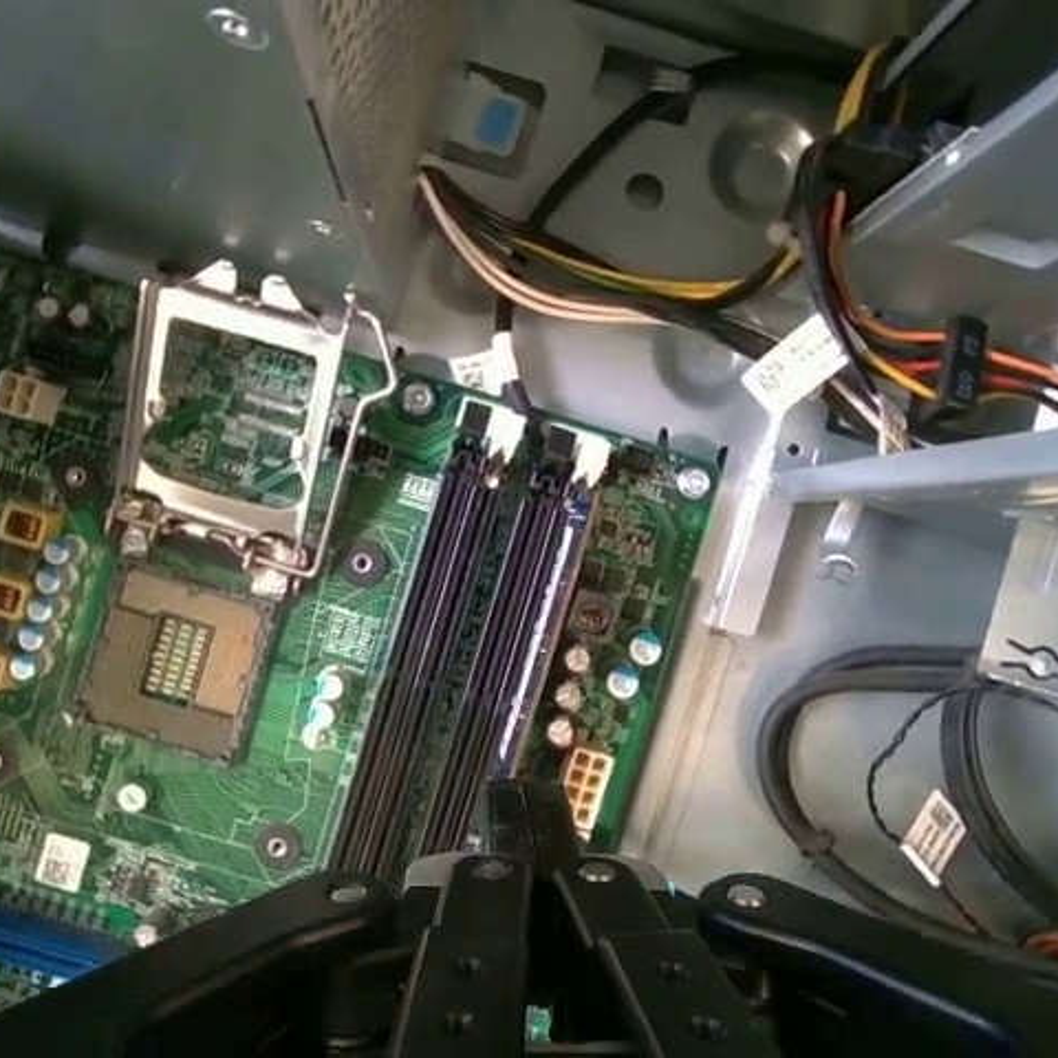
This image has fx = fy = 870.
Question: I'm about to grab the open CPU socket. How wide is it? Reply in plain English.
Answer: The span of the open CPU socket from edge to edge is 1.6 inches.

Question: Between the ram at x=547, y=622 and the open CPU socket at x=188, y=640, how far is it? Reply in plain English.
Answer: The direct distance between the open CPU socket and the ram works out to 3.6 inches.

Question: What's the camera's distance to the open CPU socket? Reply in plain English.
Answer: The distance from the camera to the open CPU socket is 8.5 inches.

